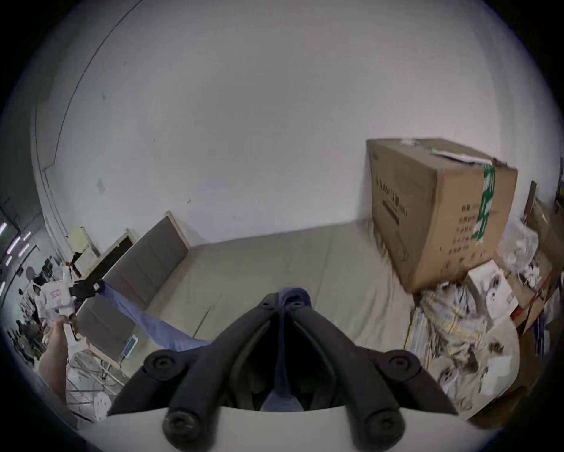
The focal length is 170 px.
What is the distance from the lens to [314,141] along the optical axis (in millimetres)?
836

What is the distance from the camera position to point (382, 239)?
83.5 centimetres

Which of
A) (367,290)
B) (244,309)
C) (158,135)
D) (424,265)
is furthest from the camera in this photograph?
(158,135)

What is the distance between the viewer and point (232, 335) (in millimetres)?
64

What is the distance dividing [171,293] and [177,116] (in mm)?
1170

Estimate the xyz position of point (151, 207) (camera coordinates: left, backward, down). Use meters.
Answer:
(1.211, -1.265, -0.174)

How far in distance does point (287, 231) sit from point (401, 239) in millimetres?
745

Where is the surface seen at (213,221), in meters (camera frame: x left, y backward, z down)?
(0.531, -1.232, -0.033)

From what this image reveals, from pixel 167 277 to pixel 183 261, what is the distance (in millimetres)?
191

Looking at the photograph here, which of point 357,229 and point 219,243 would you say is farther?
point 219,243

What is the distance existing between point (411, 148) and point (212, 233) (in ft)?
4.60

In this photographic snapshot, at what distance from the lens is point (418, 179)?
39.3 centimetres

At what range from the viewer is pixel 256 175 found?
99.2 cm

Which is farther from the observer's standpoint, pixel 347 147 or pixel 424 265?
pixel 347 147

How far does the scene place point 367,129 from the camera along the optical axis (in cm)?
74.8

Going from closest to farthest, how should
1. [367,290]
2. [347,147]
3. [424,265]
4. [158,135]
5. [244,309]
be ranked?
[424,265]
[367,290]
[244,309]
[347,147]
[158,135]

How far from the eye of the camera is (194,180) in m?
1.06

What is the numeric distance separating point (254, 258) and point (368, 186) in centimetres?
82.5

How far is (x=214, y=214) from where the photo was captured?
1.20 m

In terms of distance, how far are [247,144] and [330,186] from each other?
1.804 feet

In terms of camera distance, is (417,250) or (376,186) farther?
(376,186)

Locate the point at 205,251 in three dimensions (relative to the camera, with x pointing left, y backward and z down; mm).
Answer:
(605, -1248, 205)

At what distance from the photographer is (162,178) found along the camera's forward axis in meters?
1.09
